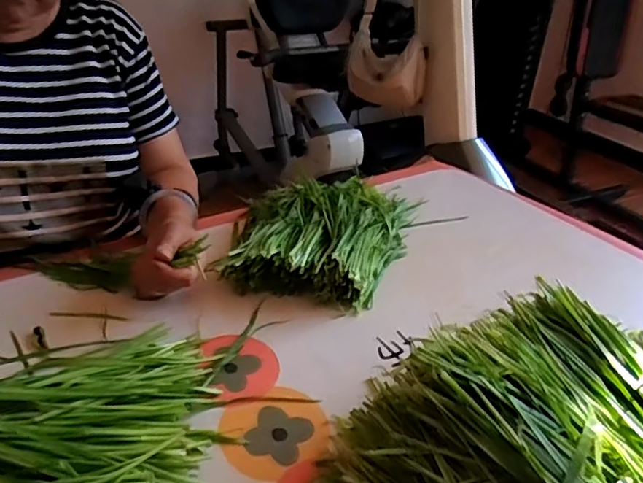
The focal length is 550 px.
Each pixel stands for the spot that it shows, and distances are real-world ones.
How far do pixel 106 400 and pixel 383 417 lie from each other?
0.227 m

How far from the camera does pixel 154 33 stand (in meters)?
2.638

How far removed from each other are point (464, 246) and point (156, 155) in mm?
484

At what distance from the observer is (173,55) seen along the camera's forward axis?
8.800 feet

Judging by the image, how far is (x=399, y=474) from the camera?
40.2 cm

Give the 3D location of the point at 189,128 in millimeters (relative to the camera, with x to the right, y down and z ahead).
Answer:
(-670, -577, 2790)

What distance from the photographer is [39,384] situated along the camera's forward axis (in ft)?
1.475

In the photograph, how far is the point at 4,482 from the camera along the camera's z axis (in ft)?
1.228

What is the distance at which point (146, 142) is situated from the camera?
0.832 metres

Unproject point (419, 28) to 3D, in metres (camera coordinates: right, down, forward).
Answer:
(0.245, -0.531, 1.368)

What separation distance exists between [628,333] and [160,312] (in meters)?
0.519

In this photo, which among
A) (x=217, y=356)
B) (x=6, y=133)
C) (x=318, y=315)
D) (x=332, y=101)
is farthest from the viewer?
(x=332, y=101)

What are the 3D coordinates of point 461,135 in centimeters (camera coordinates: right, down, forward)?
(36.1, -27.4, 141.6)

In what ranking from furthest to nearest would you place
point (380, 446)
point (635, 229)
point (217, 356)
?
point (635, 229) > point (217, 356) > point (380, 446)

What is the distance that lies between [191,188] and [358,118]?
208.3 cm

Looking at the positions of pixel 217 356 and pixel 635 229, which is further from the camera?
pixel 635 229

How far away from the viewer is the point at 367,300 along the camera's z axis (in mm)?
637

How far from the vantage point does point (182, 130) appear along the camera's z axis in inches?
109.35

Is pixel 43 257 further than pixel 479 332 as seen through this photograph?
Yes

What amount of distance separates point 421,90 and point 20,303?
108.6 centimetres

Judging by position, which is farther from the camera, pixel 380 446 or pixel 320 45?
pixel 320 45

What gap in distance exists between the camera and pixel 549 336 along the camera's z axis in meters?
0.495

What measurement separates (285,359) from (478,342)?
207mm
